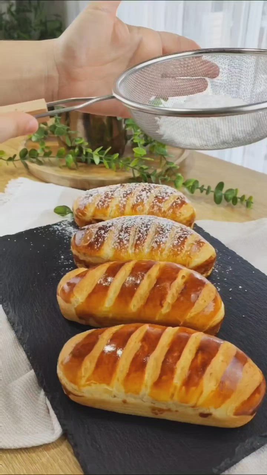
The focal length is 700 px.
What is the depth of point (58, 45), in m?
0.711
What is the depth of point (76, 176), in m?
0.824
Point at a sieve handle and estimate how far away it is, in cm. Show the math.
Position in the image: (72, 108)
Endpoints: (34, 115), (113, 95)
Size in the image = √((113 − 34)² + (115 − 95)²) = 81 px
Actual size ≈ 7.2 cm
Distance = focal length × actual size / size in the image = 700 × 7.2 / 81 = 62.2 cm
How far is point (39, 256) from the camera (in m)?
0.691
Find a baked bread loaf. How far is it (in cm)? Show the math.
Position in the image: (161, 374)
Endpoints: (59, 359), (264, 390)
Size in the image = √((264 − 59)² + (390 − 359)²) = 207 px
Actual size ≈ 15.7 cm
Distance = focal length × actual size / size in the image = 700 × 15.7 / 207 = 53.1 cm
